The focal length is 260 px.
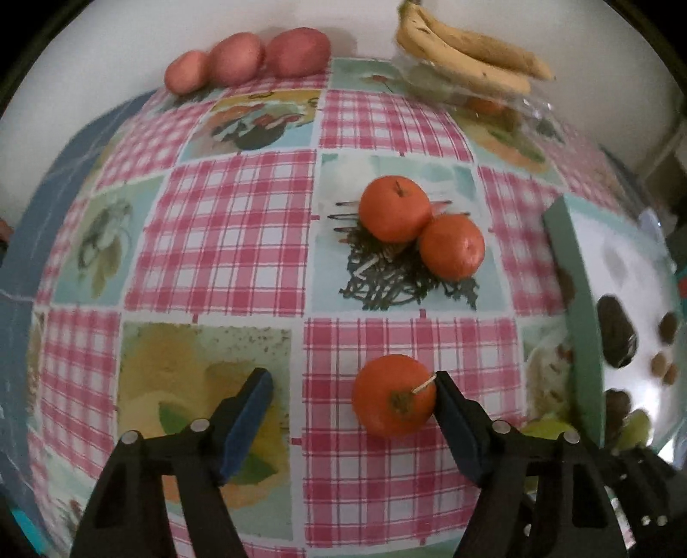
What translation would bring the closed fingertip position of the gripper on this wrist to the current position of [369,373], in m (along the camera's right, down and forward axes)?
(0.009, -0.006, -0.029)

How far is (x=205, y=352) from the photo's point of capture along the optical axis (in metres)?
0.12

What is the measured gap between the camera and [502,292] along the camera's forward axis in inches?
5.56

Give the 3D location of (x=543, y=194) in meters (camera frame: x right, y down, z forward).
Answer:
(0.169, -0.093, 0.169)

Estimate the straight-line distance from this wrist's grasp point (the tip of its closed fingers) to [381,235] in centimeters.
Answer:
7.1

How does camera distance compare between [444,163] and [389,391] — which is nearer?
[389,391]

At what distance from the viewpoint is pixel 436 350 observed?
12.8 centimetres

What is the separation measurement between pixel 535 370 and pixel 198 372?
19.1 cm

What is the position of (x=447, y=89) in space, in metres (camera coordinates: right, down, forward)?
(0.095, -0.204, 0.179)

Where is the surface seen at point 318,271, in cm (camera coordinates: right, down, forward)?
(-1.6, -1.6, 13.9)

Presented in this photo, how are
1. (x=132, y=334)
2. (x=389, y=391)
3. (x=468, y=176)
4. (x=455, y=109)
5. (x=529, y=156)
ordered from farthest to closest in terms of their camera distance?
1. (x=455, y=109)
2. (x=529, y=156)
3. (x=468, y=176)
4. (x=132, y=334)
5. (x=389, y=391)

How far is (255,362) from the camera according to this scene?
0.12 metres

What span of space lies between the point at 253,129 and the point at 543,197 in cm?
25.2

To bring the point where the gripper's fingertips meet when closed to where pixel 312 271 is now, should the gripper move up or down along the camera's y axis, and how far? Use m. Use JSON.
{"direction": "up", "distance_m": 0.051}

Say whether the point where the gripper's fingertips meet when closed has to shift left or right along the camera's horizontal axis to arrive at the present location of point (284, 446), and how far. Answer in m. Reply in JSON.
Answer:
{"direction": "left", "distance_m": 0.030}

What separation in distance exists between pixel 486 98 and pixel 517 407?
0.880 feet

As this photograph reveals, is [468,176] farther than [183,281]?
Yes

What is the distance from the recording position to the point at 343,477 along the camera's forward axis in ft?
0.34

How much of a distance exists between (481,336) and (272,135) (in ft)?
0.67

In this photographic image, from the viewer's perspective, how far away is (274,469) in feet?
0.34

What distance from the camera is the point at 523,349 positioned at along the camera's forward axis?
13.0cm

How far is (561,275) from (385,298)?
0.13 metres

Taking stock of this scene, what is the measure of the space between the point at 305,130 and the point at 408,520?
0.27 m

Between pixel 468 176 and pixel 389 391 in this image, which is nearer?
pixel 389 391

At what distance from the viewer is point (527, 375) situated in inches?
4.92

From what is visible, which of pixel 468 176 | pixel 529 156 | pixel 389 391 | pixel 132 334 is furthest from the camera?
pixel 529 156

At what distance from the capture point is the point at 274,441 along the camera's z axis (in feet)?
0.36
